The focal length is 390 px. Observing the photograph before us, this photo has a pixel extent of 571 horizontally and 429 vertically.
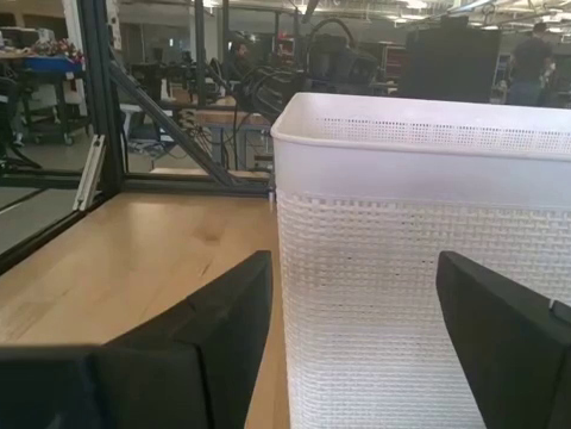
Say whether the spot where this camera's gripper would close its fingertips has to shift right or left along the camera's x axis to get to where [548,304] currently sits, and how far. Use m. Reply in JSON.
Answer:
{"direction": "right", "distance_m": 0.031}

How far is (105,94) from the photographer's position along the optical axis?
0.712m

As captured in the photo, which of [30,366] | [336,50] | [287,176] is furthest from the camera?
[336,50]

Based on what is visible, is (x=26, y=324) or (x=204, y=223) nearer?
(x=26, y=324)

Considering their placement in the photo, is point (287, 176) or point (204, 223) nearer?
point (287, 176)

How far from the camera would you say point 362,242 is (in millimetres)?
167

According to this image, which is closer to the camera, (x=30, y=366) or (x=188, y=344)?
(x=30, y=366)

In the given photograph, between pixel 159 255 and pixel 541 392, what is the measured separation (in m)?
0.512

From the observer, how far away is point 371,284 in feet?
0.574

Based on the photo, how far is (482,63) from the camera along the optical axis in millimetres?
666

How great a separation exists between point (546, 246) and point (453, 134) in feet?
0.915

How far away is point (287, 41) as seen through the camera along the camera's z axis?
2.207 ft

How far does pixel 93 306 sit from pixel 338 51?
0.508 m

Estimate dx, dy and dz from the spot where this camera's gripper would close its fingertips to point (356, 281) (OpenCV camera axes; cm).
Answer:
(1.3, 1.2, 6.8)

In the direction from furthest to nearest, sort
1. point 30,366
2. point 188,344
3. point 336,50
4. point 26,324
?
1. point 336,50
2. point 26,324
3. point 188,344
4. point 30,366

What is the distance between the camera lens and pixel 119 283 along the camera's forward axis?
1.512 ft

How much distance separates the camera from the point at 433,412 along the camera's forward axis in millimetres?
204

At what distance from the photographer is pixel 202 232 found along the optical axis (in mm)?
599

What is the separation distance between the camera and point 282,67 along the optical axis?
688 mm

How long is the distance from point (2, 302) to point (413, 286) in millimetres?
431

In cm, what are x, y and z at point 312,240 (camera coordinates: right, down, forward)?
(1.2, 1.1, 16.9)

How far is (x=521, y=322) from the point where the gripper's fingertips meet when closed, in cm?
4.8

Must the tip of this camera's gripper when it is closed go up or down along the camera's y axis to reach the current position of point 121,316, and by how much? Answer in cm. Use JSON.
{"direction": "down", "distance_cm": 8.3}

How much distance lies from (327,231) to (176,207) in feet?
1.873

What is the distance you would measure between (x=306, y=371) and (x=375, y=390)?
39mm

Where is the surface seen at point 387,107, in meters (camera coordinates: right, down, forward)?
(0.111, -0.116, 0.413)

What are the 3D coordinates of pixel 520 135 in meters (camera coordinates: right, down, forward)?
(0.256, -0.086, 0.396)
